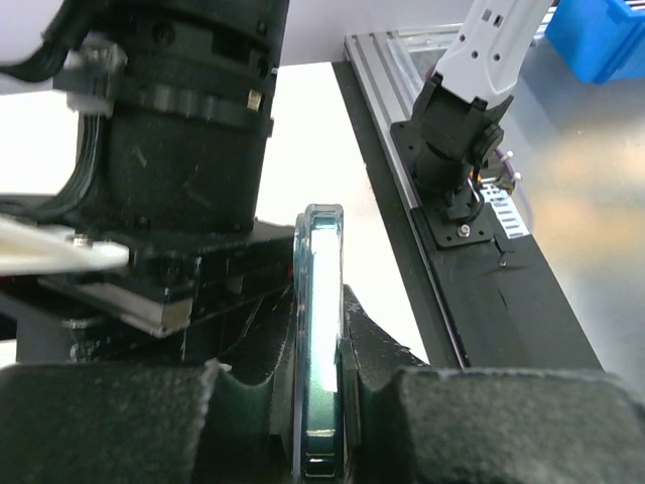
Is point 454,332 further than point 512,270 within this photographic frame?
No

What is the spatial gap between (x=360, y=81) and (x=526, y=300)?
394 millimetres

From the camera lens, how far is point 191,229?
0.117 metres

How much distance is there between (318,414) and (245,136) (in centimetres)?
8.0

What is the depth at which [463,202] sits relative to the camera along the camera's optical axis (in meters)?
0.472

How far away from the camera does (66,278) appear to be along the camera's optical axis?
93 millimetres

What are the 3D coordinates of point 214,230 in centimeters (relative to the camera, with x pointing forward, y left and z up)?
(12.3, 3.4, 0.6)

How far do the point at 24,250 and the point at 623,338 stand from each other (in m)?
0.507

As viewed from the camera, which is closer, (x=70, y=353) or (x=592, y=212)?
(x=70, y=353)

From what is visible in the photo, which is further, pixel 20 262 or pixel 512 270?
pixel 512 270

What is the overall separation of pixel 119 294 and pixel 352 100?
21.44 inches

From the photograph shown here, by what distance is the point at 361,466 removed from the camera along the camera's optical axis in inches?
2.67

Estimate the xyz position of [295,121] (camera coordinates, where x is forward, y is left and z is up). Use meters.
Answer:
(0.548, 0.040, 0.176)

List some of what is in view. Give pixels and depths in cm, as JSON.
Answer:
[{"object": "phone", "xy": [320, 293], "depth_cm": 10.0}]

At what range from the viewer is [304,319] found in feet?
0.322

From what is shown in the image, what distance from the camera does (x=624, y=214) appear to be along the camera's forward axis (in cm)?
48.9

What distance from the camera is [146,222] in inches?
4.35

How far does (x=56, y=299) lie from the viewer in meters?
0.095
